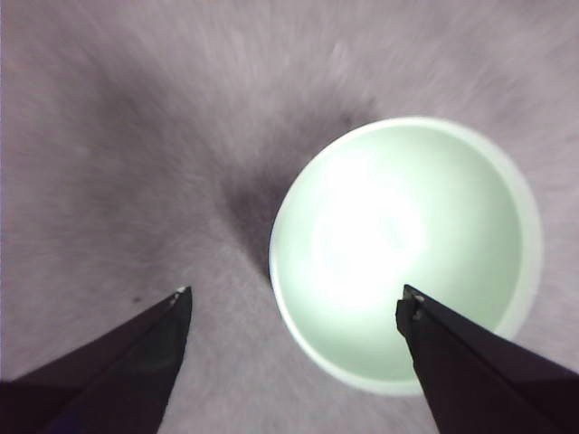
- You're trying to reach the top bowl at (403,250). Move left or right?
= right
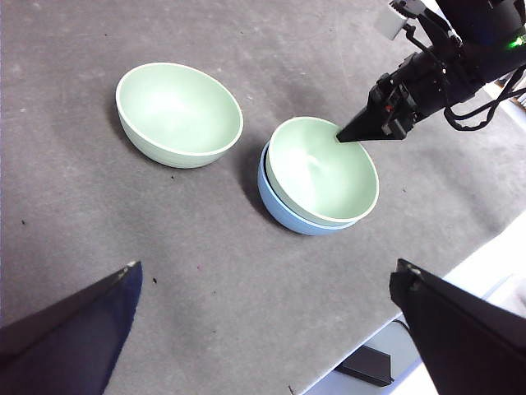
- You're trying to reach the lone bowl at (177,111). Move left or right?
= left
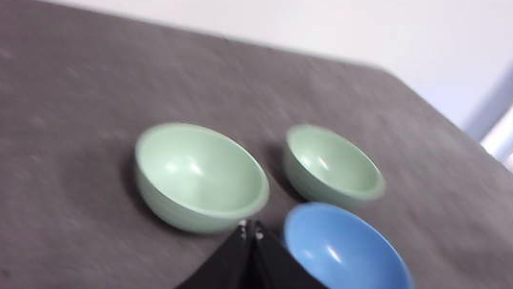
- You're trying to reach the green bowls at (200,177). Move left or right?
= left
